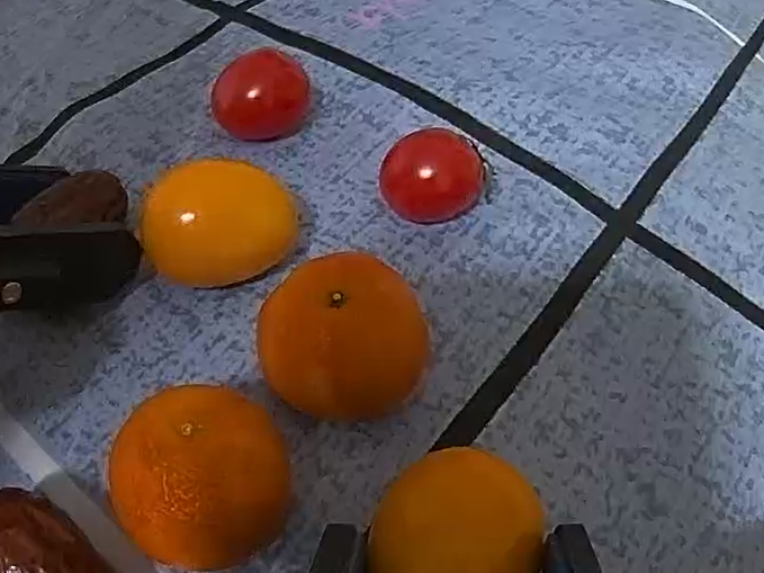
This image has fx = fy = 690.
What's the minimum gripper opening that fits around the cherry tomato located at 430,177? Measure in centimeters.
2.7
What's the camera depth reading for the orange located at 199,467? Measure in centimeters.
11.4
